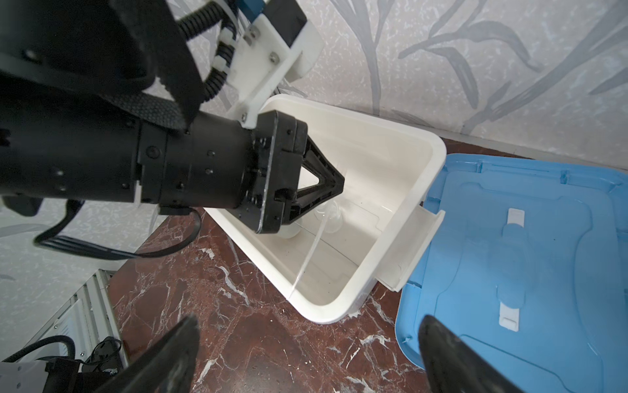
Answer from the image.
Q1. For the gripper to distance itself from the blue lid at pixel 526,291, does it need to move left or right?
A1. left

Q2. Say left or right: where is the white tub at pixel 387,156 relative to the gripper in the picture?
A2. right

